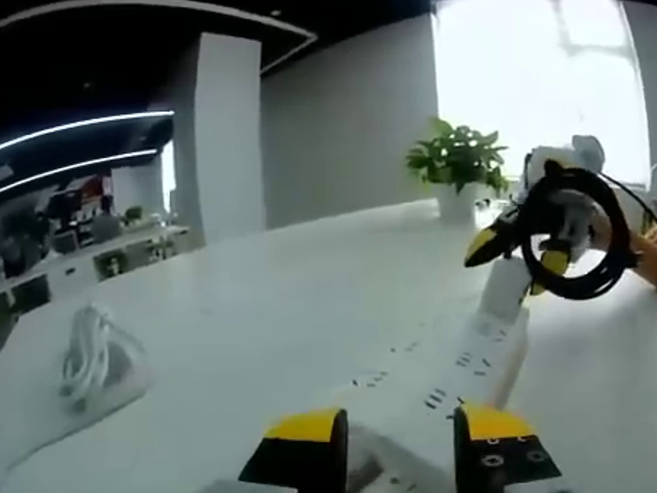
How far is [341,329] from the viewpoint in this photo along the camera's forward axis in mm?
299

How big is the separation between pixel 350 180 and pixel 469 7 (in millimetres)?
2003

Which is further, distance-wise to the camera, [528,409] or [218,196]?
[218,196]

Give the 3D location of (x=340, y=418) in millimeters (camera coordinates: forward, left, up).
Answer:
(97, -2, -61)

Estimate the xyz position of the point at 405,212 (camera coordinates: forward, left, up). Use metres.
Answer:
(1.261, -0.322, 0.146)

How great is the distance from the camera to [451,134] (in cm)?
94.4

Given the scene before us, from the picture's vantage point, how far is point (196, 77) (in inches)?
96.03

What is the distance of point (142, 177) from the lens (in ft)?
13.369

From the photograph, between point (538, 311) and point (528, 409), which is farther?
point (538, 311)

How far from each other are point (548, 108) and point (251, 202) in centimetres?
289.0

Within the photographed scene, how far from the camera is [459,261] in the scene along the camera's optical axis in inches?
19.05

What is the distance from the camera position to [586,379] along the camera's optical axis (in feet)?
0.486

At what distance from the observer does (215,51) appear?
2.461 metres

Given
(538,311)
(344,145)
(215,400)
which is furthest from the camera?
(344,145)

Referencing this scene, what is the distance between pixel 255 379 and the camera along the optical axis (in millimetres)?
228

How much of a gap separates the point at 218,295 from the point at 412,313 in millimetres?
290

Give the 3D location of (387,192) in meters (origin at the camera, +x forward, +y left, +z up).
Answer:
(2.706, -0.527, 0.495)

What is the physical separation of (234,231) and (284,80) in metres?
1.854

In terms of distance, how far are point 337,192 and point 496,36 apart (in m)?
2.109

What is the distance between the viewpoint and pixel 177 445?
0.153m

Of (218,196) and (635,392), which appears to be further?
(218,196)

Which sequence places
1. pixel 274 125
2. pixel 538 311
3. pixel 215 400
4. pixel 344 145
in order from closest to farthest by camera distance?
pixel 215 400
pixel 538 311
pixel 344 145
pixel 274 125

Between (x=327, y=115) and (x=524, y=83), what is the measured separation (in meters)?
1.928
